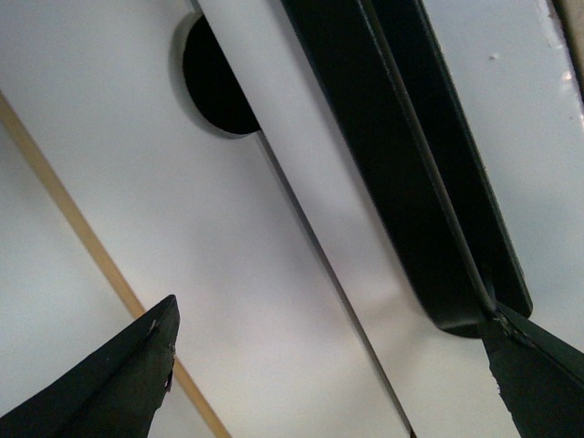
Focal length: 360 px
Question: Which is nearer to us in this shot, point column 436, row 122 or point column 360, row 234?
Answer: point column 436, row 122

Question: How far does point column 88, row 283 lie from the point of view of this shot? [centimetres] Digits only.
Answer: 17.2

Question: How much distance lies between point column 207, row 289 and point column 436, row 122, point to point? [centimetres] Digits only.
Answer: 11.1

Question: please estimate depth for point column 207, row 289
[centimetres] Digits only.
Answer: 15.3

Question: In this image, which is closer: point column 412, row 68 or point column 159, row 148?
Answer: point column 412, row 68

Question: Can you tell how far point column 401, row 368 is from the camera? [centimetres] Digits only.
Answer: 12.8

